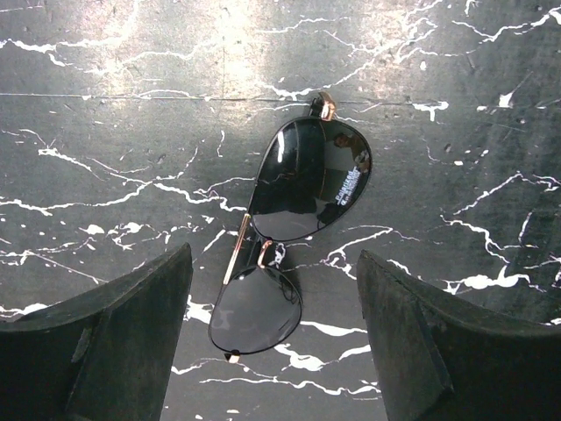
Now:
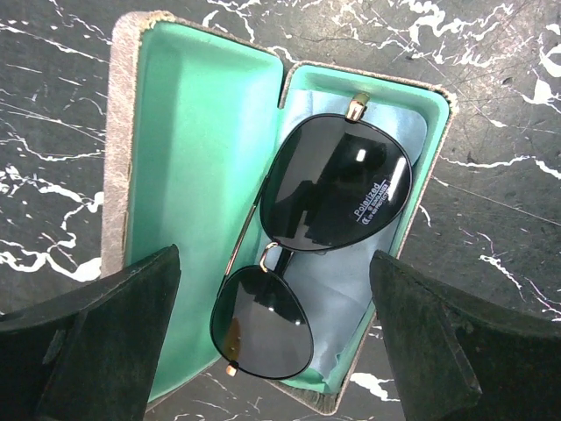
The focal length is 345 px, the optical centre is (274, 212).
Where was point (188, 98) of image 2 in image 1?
out of view
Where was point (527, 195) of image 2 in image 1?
[32, 78]
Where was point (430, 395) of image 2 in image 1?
on the gripper
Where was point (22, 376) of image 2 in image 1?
on the gripper
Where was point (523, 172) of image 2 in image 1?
[13, 57]
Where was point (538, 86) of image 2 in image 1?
out of view
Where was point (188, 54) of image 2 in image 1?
out of view
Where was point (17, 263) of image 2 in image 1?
out of view
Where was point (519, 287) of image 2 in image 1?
[89, 168]
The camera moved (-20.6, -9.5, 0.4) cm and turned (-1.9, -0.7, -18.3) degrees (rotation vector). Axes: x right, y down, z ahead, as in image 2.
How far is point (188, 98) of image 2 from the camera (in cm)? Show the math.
In image 1: out of view, so can't triangulate
Depth ≈ 11.8 cm
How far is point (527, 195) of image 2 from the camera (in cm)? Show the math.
In image 1: (32, 78)
Lens distortion: small
Corrected for the turn = (32, 78) rotated by (1.9, 0.7, 18.3) degrees = (91, -4)
Shift in x = 91 - 527 = -436 px
Pixels from centre = 91 - 274 = -183 px
Depth = (focal length · move right - pixels from centre · move ahead) / shift = (345 · (-20.6) - (-183) · 0.4) / (-436) = (-7107 - (-73.2)) / (-436) = -7033.8 / (-436) = 16.1 cm
